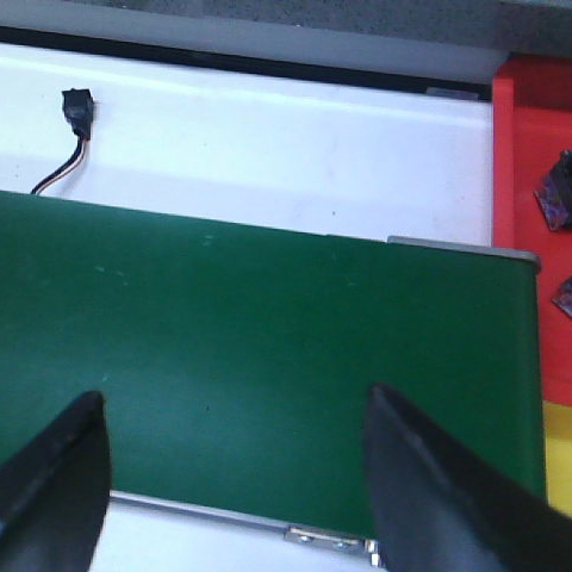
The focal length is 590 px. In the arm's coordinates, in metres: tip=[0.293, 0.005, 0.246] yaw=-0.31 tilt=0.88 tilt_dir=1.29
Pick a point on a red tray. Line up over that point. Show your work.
Red tray: pixel (547, 98)
Going straight down, the gripper lands at: (265, 546)
Gap right in the image ≈ 0.212 m
Gap up in the image ≈ 0.283 m
Image right, in the arm's axes = (cos(yaw), sin(yaw)) = (cos(-0.31), sin(-0.31)) = (0.952, -0.305)
Image up, in the arm's axes = (-sin(yaw), cos(yaw)) = (0.305, 0.952)
Move = gap right · image right + gap up · image up = 0.212 · (0.952, -0.305) + 0.283 · (0.305, 0.952) = (0.288, 0.205) m
Goal = tip + move = (0.293, 0.005) + (0.288, 0.205) = (0.581, 0.210) m
Distance to move = √(0.288² + 0.205²) = 0.354 m
Lined up before moving (within 0.02 m)? 0.354 ≥ 0.02, so no
